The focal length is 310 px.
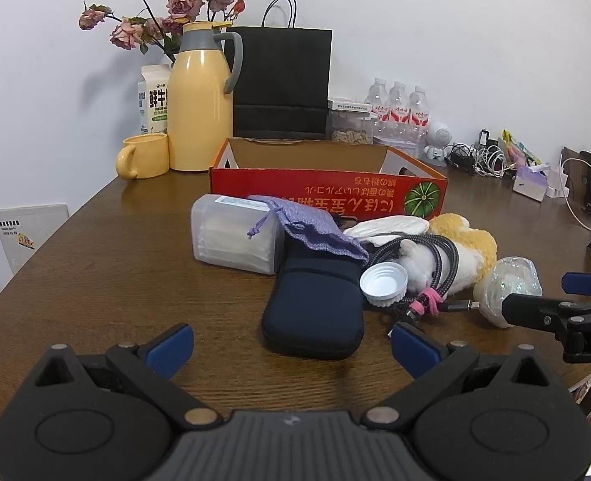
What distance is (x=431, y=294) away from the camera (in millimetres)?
233

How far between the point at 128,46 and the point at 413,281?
26.65 inches

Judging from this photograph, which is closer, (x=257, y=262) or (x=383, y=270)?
(x=383, y=270)

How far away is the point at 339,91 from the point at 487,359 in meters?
0.852

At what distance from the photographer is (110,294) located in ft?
0.835

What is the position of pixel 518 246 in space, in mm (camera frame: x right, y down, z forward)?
(356, 8, 403)

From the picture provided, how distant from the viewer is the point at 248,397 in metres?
0.179

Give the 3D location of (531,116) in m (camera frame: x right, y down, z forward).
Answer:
(0.884, -0.472, 0.847)

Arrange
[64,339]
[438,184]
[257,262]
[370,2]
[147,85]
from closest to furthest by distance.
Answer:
[64,339] → [257,262] → [438,184] → [147,85] → [370,2]

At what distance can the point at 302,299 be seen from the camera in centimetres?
22.9

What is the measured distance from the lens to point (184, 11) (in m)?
0.480

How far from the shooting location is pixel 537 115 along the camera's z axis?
33.27 inches

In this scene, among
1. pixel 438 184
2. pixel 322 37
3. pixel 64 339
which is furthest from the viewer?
pixel 322 37

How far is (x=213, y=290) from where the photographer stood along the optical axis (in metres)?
0.275

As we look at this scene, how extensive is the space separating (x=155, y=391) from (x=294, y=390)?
140mm

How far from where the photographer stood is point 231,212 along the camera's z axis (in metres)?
0.280

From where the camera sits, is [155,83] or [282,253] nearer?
[282,253]

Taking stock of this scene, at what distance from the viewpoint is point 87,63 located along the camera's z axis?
25.74 inches

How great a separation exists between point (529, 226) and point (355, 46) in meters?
0.642

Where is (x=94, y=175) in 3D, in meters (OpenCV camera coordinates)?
(-0.631, -0.209, 0.817)

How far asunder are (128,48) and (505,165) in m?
1.103

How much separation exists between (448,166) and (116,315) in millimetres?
937

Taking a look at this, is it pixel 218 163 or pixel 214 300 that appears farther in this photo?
pixel 218 163
